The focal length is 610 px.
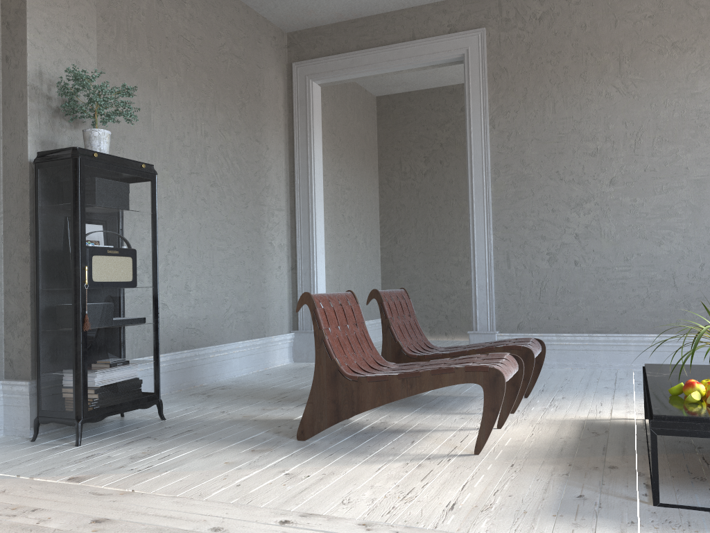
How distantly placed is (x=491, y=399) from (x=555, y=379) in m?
2.11

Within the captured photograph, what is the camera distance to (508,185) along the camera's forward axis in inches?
210

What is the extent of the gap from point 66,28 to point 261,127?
231 cm

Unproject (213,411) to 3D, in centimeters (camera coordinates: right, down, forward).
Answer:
(-102, 88, 373)

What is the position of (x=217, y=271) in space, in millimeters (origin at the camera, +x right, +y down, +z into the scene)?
(-1341, 42, 5019)

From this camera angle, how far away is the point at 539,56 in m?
5.25

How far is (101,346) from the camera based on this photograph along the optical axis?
312 cm

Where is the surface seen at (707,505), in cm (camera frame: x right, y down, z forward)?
(105, 77, 199)

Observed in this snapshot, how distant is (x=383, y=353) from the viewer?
12.2 ft

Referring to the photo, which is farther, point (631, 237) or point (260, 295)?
point (260, 295)

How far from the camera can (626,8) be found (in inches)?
197

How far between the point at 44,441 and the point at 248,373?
90.1 inches

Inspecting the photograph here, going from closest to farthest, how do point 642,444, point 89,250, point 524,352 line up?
point 642,444 → point 89,250 → point 524,352

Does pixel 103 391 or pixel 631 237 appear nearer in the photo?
pixel 103 391

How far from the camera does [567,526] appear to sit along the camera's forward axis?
185 centimetres

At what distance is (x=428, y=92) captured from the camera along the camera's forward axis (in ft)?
26.5

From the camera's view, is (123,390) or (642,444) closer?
(642,444)

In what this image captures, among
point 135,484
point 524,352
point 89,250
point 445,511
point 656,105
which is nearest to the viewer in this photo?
point 445,511

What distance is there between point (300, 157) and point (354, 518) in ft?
15.1

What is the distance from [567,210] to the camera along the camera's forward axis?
514cm

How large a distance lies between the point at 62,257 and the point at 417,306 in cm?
548

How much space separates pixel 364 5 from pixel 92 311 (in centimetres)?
388

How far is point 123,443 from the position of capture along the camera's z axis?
2993 mm
